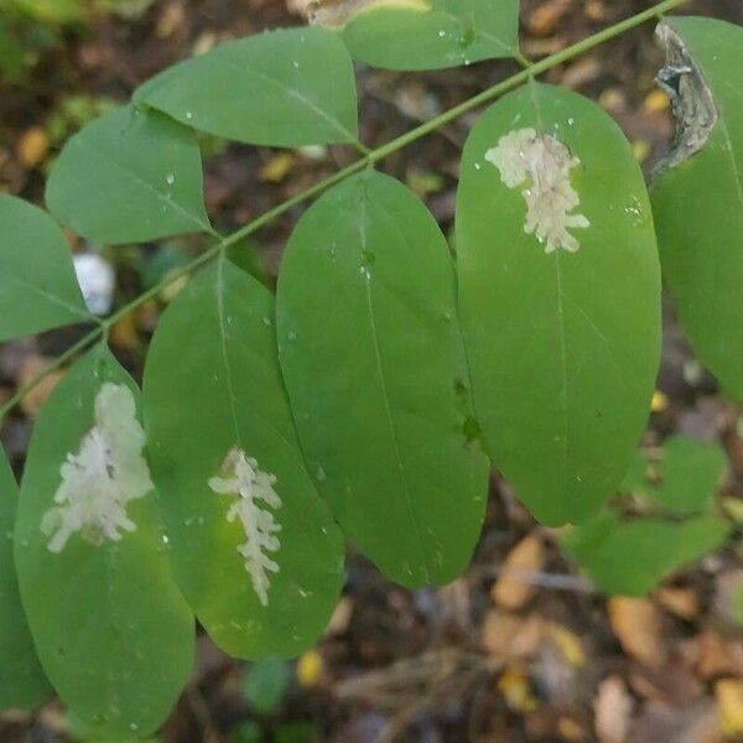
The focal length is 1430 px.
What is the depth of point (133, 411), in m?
0.374
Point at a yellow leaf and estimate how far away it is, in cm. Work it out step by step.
Location: (569, 645)
Edges: (552, 624), (583, 665)
Size in pixels = √((583 - 552)² + (665 - 624)²) = 51 px
Real size ≈ 2.1 cm
Depth = focal length × real size / size in pixels = 1430 × 2.1 / 51 = 58.9 cm
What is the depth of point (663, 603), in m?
0.581
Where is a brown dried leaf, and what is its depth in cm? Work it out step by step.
Location: (519, 573)
Edges: (503, 607), (536, 535)
Size in pixels = √((536 - 503)² + (607 - 535)²) = 79 px
Real size ≈ 3.3 cm
Depth = focal length × real size / size in pixels = 1430 × 3.3 / 79 = 59.7 cm
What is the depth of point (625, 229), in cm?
34.5
